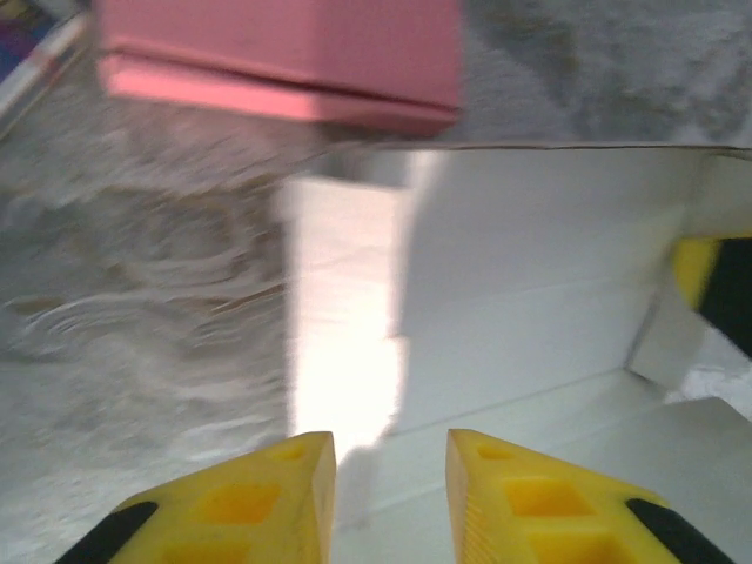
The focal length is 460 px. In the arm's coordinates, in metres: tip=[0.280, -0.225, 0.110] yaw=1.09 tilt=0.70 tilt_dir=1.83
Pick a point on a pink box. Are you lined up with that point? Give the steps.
Pink box: at (371, 64)
Spot straight below the gripper: (249, 373)
Gap right in the picture: about 0.036 m
Gap up in the picture: about 0.117 m
Picture right, in the arm's axes = (cos(yaw), sin(yaw)) = (cos(1.09), sin(1.09)) = (0.462, 0.887)
Picture up, in the arm's axes = (-sin(yaw), cos(yaw)) = (-0.887, 0.462)
Move = gap right * picture right + gap up * picture up = 0.036 * (0.462, 0.887) + 0.117 * (-0.887, 0.462) = (-0.087, 0.086) m
Goal = tip + move = (0.280, -0.225) + (-0.087, 0.086) = (0.193, -0.139) m
Distance to move = sqrt((-0.087)^2 + 0.086^2) = 0.122 m
Lined up (within 0.02 m)? 0.122 >= 0.02, so no
